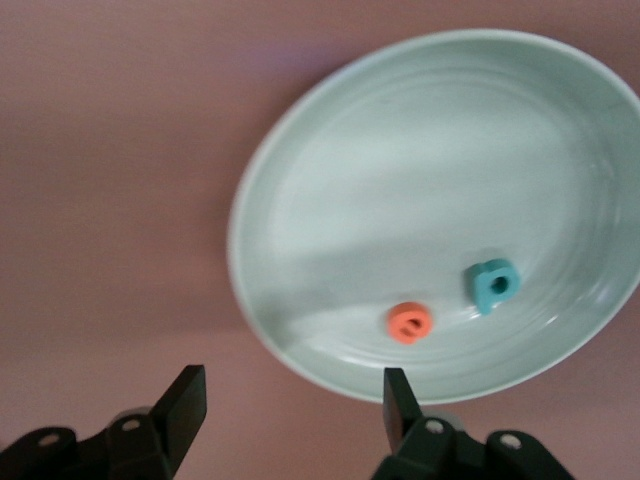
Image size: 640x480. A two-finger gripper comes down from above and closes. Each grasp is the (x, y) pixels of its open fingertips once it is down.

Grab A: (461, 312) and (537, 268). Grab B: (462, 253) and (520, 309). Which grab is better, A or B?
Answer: A

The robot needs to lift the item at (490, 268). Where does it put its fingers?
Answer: [[451, 304], [536, 262]]

